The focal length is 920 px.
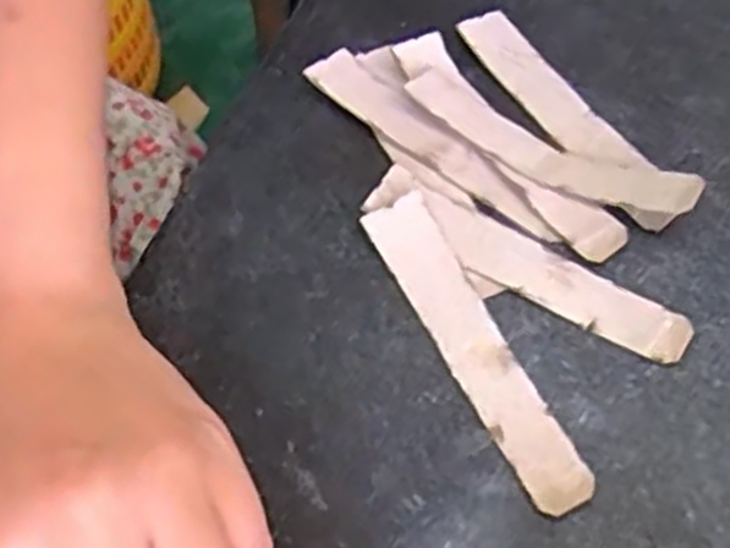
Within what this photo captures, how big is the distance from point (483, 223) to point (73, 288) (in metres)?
0.14

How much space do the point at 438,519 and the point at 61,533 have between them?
4.30 inches

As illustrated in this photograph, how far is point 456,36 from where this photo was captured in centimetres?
35.8

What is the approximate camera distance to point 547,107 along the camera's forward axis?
34.3cm

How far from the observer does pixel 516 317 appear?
1.003ft

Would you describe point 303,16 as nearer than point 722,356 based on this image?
No

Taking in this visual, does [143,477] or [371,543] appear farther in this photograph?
[371,543]

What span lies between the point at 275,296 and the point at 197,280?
0.095 feet

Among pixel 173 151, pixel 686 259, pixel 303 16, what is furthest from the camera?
pixel 173 151

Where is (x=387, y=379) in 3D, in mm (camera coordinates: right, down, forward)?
(8, 33, 302)

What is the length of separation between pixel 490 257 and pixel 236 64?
114.3 centimetres

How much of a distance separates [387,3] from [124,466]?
0.23 m

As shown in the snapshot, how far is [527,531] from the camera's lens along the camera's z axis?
276 mm

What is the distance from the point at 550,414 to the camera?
288mm

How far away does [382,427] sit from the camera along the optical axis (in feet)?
0.97

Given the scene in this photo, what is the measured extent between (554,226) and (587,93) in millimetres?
64

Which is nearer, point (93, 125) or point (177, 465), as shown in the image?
point (177, 465)

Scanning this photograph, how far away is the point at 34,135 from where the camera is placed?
283mm

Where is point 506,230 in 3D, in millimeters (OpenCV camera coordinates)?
(50, -15, 320)

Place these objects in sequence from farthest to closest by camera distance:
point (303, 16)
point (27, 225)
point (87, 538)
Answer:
point (303, 16), point (27, 225), point (87, 538)

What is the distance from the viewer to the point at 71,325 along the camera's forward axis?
25.7 centimetres

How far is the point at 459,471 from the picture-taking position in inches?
11.27

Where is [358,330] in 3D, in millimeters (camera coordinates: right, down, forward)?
(-1, 18, 312)
